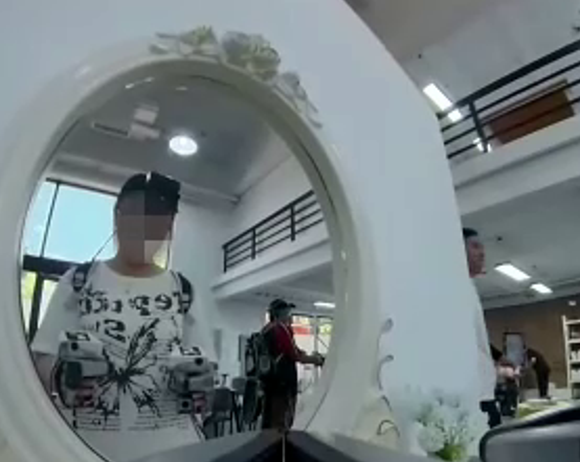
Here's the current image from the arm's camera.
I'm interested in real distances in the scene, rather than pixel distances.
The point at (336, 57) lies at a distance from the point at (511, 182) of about 99 inches.
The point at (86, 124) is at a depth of 13 inches.
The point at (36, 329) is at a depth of 10 inches.
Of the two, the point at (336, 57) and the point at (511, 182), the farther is the point at (511, 182).
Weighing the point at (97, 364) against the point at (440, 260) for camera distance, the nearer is the point at (97, 364).
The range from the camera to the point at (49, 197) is 12 inches.
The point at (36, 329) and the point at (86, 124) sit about 9 inches from each other.
